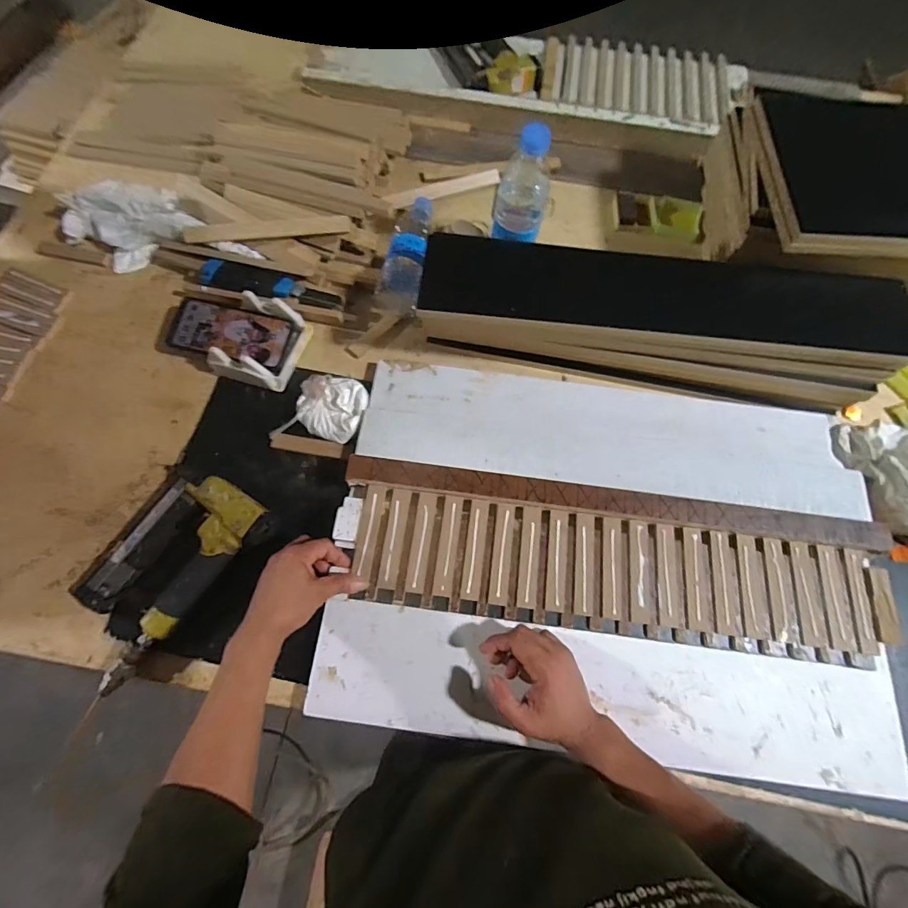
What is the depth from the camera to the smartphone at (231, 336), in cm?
58.6
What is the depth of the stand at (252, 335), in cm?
58.8
